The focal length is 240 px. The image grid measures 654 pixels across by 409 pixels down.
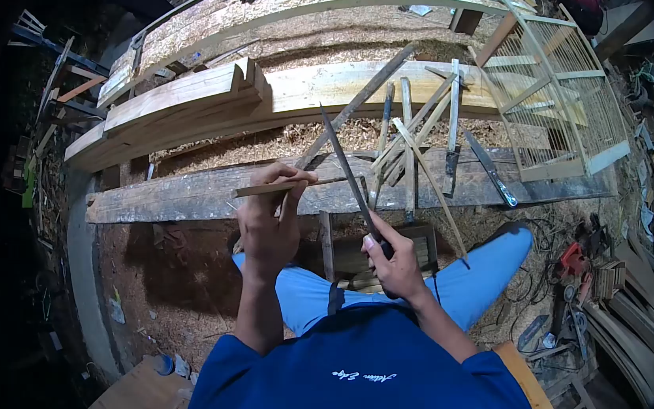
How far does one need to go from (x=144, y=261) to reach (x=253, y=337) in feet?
4.858

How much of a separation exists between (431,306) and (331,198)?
280 millimetres

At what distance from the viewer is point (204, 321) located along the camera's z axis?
3.662ft

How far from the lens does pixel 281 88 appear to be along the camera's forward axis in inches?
20.07

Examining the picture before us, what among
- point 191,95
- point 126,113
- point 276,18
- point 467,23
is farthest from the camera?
point 467,23

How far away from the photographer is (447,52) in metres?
0.824

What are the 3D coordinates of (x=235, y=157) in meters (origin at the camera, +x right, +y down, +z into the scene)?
(-0.378, -0.193, 0.940)

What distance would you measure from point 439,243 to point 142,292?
1909mm

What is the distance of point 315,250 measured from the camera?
28.62 inches

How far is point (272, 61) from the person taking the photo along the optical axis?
0.792m

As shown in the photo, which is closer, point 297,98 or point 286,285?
point 297,98

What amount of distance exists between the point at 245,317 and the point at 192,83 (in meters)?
0.476

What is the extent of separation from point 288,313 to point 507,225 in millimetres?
616

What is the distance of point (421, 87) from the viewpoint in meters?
0.451

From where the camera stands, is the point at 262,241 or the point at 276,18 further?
the point at 276,18

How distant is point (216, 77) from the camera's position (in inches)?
16.10

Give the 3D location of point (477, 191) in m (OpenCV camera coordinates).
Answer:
(0.311, -0.028, 0.436)

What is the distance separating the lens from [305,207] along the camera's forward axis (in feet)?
1.637

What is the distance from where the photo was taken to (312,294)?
1.807 ft

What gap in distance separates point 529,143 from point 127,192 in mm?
1651

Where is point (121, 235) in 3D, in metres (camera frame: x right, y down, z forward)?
(-1.601, 0.230, 1.366)

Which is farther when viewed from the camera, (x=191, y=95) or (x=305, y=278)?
(x=305, y=278)

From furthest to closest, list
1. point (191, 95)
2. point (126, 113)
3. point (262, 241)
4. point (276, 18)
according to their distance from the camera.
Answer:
1. point (276, 18)
2. point (126, 113)
3. point (191, 95)
4. point (262, 241)
